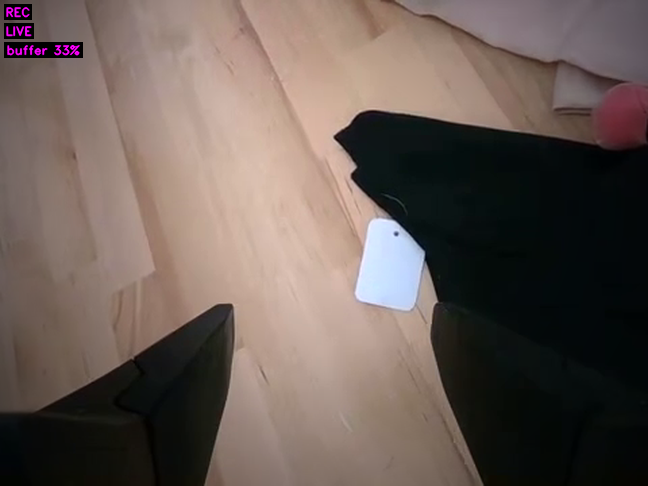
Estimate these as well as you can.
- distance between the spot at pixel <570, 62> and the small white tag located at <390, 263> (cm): 15.6
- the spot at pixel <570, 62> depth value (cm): 26.2
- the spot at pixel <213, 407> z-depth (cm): 8.6
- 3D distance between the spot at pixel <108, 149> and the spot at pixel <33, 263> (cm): 11.5
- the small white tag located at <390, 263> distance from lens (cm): 26.5
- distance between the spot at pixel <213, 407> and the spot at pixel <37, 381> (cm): 31.1
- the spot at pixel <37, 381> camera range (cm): 31.7
